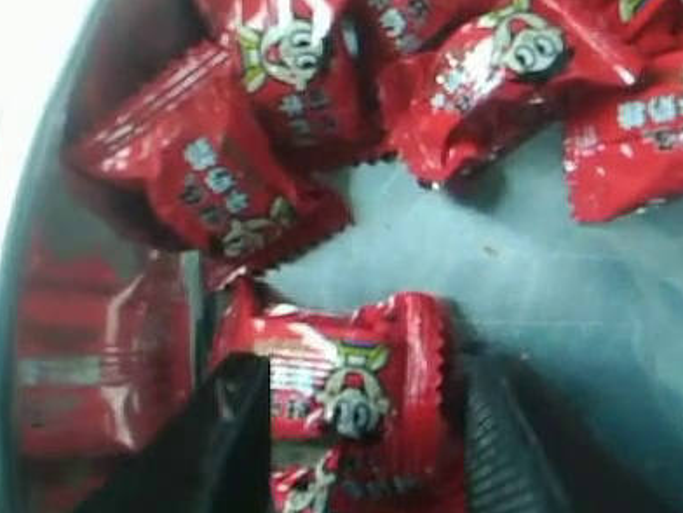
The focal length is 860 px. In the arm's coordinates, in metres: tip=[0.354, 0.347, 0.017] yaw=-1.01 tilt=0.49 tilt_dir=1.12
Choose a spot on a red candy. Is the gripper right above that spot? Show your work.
Red candy: at (345, 370)
Spot straight below the gripper: (398, 395)
Gap right in the image ≈ -0.009 m
Gap up in the image ≈ 0.003 m
Image right, in the arm's axes = (cos(yaw), sin(yaw)) = (cos(-1.01), sin(-1.01)) = (0.532, -0.847)
Image up, in the arm's axes = (-sin(yaw), cos(yaw)) = (0.847, 0.532)
Move = gap right × image right + gap up × image up = -0.009 × (0.532, -0.847) + 0.003 × (0.847, 0.532) = (-0.002, 0.009) m
New position = tip + move = (0.354, 0.347) + (-0.002, 0.009) = (0.352, 0.356) m
Length of the move = √((-0.002)² + 0.009²) = 0.009 m
Lined up (within 0.02 m)? 0.009 < 0.02, so yes
